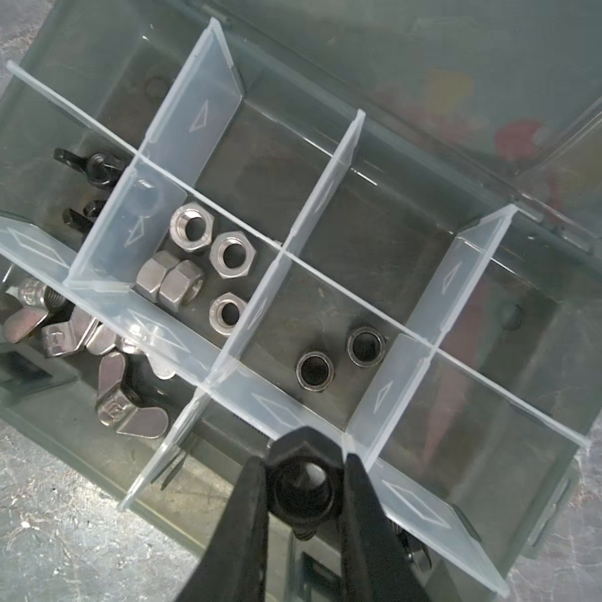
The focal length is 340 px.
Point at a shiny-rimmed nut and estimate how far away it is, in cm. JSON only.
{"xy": [154, 270], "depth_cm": 17.6}
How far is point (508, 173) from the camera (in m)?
0.193
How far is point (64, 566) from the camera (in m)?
0.199
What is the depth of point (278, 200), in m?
0.197
